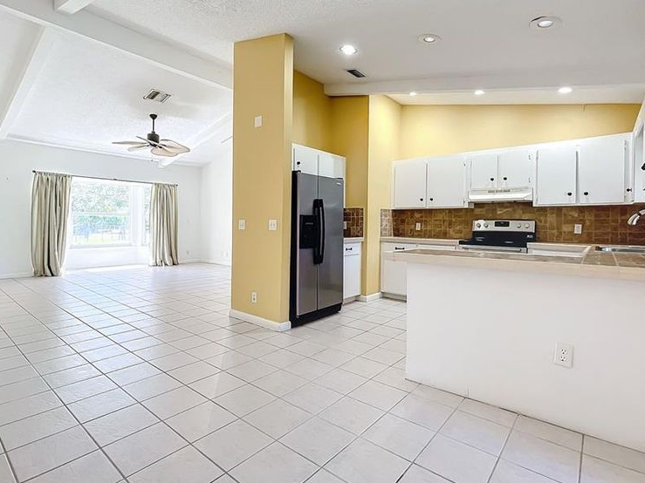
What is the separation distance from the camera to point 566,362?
2047 millimetres

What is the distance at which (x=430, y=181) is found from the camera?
17.6 feet

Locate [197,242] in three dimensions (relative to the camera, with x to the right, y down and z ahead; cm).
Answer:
(-346, 2, 1031)

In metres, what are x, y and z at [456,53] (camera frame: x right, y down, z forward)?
(1.40, -1.96, 3.77)

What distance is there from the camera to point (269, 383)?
2.60 metres

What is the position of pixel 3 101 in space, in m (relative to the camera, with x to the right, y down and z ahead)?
(-4.75, -2.09, 5.48)

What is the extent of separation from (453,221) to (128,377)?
15.1 ft

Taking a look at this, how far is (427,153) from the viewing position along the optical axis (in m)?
5.73

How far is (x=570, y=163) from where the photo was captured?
4.44 m

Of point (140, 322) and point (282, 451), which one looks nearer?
point (282, 451)

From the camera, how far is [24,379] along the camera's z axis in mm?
2644

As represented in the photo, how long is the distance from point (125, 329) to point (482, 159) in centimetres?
482

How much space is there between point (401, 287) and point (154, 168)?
702 cm

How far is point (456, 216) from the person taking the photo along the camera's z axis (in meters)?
5.51

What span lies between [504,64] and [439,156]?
60.7 inches

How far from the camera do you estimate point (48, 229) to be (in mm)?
7482

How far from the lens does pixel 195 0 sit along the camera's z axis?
3.08 meters

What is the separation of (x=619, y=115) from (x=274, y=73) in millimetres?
4295

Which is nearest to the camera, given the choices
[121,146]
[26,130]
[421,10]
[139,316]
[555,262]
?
[555,262]

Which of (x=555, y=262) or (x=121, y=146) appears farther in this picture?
(x=121, y=146)

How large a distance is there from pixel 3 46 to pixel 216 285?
424 cm

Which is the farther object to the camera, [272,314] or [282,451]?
[272,314]

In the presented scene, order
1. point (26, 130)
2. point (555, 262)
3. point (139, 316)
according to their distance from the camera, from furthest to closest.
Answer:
point (26, 130), point (139, 316), point (555, 262)
